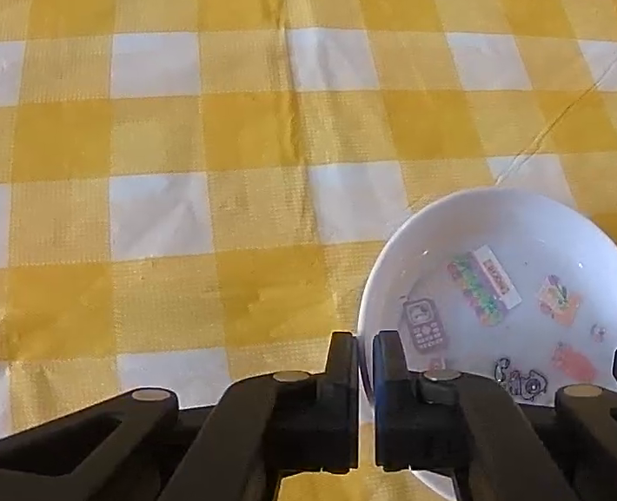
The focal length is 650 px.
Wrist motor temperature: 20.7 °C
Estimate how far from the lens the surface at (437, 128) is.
219 mm

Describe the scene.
A black two-fingered gripper is at the rim of a round white bowl with small colourful pictures inside it. The bowl sits on a yellow and white checked tablecloth. The cloth has some creases, and the rest of the visible surface is clear.

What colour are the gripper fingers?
Black

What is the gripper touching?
The rim of the bowl

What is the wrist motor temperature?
20.7 °C

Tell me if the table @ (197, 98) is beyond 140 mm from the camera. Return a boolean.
true

